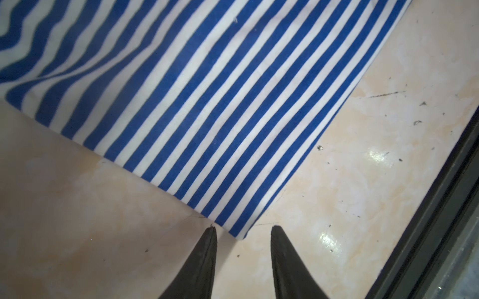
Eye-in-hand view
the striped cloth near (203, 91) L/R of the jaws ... Left.
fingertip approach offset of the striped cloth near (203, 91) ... 3.4 cm.
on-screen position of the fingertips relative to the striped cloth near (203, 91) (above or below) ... Below.
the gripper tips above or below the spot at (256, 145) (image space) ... Below.
